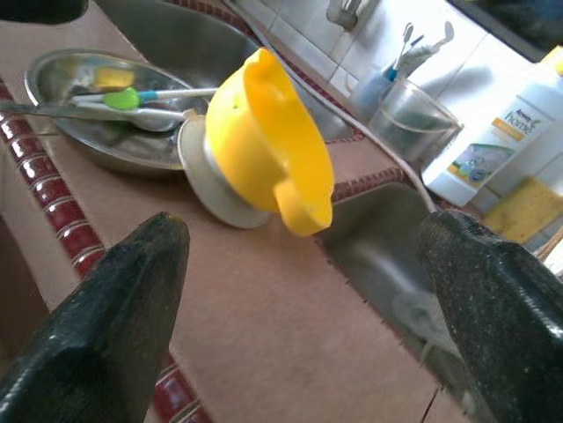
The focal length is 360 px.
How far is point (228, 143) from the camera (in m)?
0.209
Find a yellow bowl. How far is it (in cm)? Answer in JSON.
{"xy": [265, 140], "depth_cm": 19.4}
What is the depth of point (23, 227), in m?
0.211
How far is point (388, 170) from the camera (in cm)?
48.7
